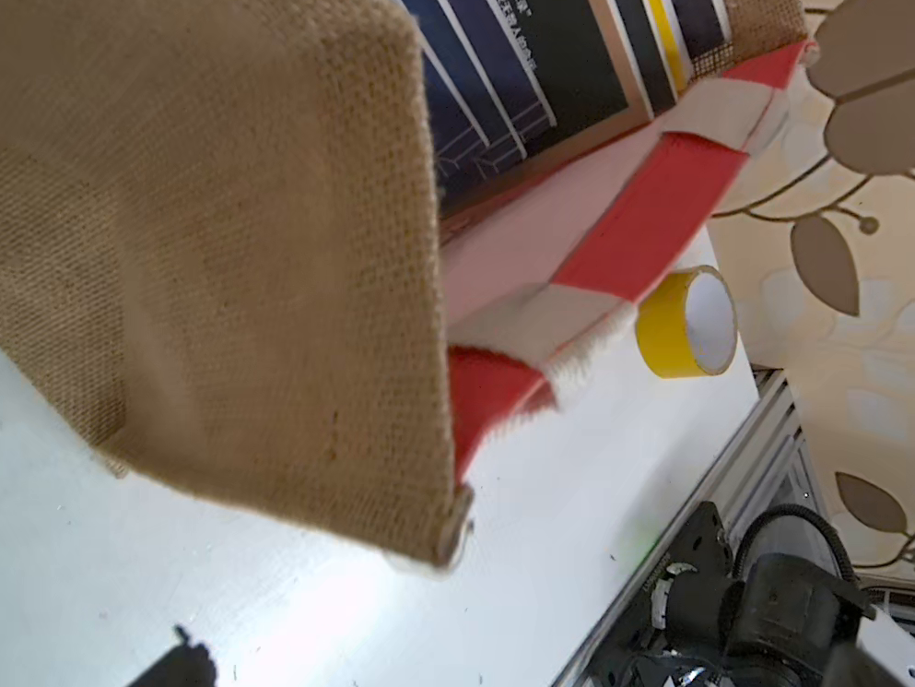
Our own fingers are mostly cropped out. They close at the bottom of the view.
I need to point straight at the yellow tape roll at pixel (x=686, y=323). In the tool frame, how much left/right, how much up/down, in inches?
Move 5.3 in to the right and 5.2 in down.

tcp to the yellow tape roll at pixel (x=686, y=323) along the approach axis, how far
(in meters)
0.389 m from the fingertips.

